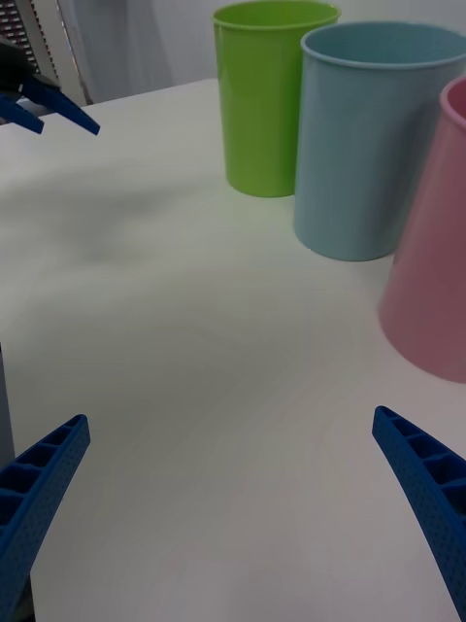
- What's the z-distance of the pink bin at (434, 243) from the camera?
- 0.301 m
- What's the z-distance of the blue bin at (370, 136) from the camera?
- 0.369 m
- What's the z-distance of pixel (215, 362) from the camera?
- 0.396 m
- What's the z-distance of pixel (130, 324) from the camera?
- 0.436 m
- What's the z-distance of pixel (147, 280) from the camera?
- 0.482 m
